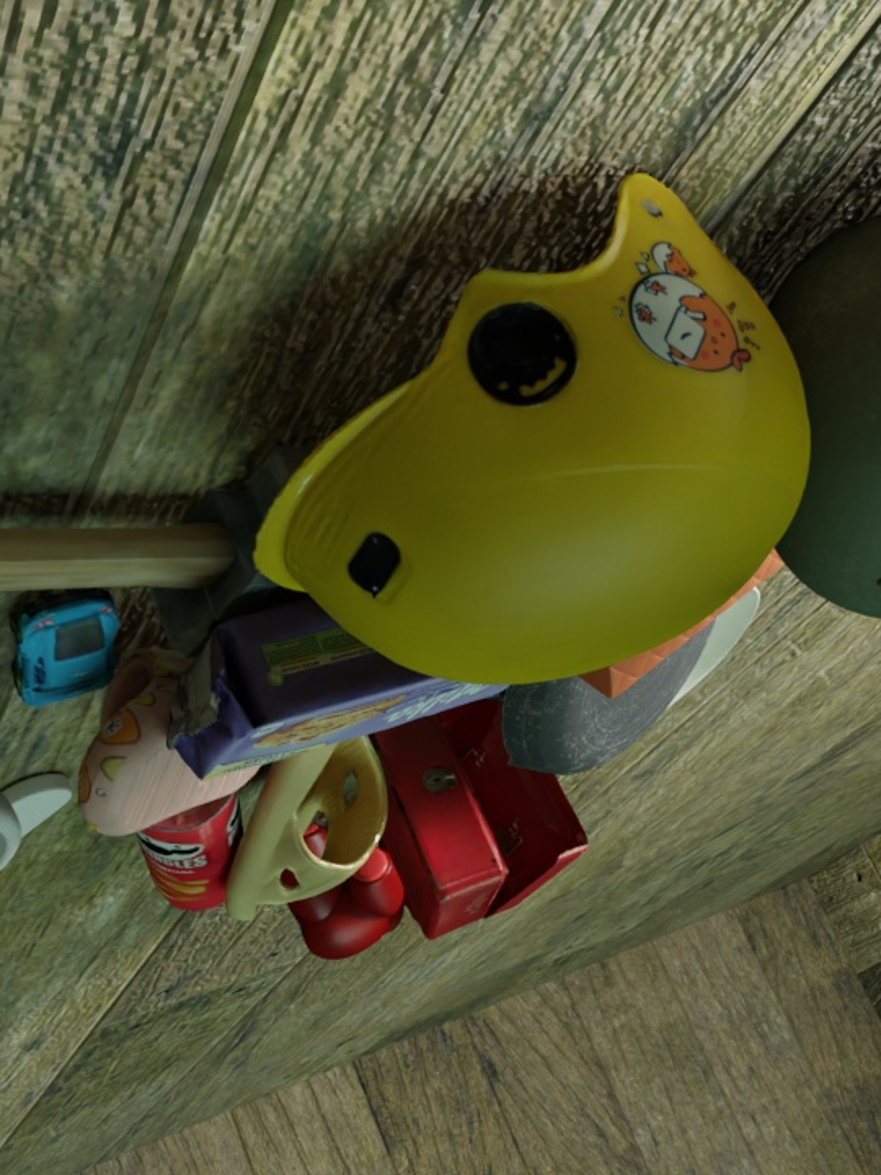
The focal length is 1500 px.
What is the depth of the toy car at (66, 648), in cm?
72.6
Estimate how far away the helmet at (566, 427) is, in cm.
62.7
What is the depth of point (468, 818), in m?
1.00
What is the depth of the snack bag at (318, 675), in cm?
72.3
